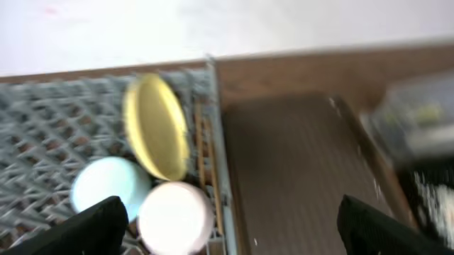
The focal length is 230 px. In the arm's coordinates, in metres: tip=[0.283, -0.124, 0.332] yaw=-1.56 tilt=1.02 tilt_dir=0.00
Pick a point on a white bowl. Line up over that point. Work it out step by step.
White bowl: at (176, 217)
Spot straight below the gripper: below the picture
Offset right in the picture ≈ -0.071 m
Offset up in the picture ≈ 0.046 m
Picture right, in the arm's axes = (cos(yaw), sin(yaw)) = (cos(-1.56), sin(-1.56)) = (0.011, -1.000)
Picture up, in the arm's axes = (-sin(yaw), cos(yaw)) = (1.000, 0.011)
Move = offset right * picture right + offset up * picture up = -0.071 * (0.011, -1.000) + 0.046 * (1.000, 0.011) = (0.045, 0.072) m
Target = tip + move = (0.283, -0.124) + (0.045, 0.072) = (0.328, -0.052) m
Distance to move = sqrt(0.045^2 + 0.072^2) = 0.085 m
Lined up before moving (within 0.02 m)? 0.085 >= 0.02, so no
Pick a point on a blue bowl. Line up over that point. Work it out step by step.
Blue bowl: at (106, 188)
Spot straight below the gripper: below the picture
Offset right in the picture ≈ -0.181 m
Offset up in the picture ≈ 0.087 m
Picture right, in the arm's axes = (cos(yaw), sin(yaw)) = (cos(-1.56), sin(-1.56)) = (0.011, -1.000)
Picture up, in the arm's axes = (-sin(yaw), cos(yaw)) = (1.000, 0.011)
Move = offset right * picture right + offset up * picture up = -0.181 * (0.011, -1.000) + 0.087 * (1.000, 0.011) = (0.085, 0.182) m
Target = tip + move = (0.283, -0.124) + (0.085, 0.182) = (0.368, 0.058) m
Distance to move = sqrt(0.085^2 + 0.182^2) = 0.201 m
Lined up before moving (within 0.02 m)? 0.201 >= 0.02, so no
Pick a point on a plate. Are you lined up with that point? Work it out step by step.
Plate: at (157, 127)
Spot straight below the gripper: below the picture
Offset right in the picture ≈ -0.123 m
Offset up in the picture ≈ 0.197 m
Picture right, in the arm's axes = (cos(yaw), sin(yaw)) = (cos(-1.56), sin(-1.56)) = (0.011, -1.000)
Picture up, in the arm's axes = (-sin(yaw), cos(yaw)) = (1.000, 0.011)
Move = offset right * picture right + offset up * picture up = -0.123 * (0.011, -1.000) + 0.197 * (1.000, 0.011) = (0.196, 0.125) m
Target = tip + move = (0.283, -0.124) + (0.196, 0.125) = (0.479, 0.001) m
Distance to move = sqrt(0.196^2 + 0.125^2) = 0.232 m
Lined up (within 0.02 m)? 0.232 >= 0.02, so no
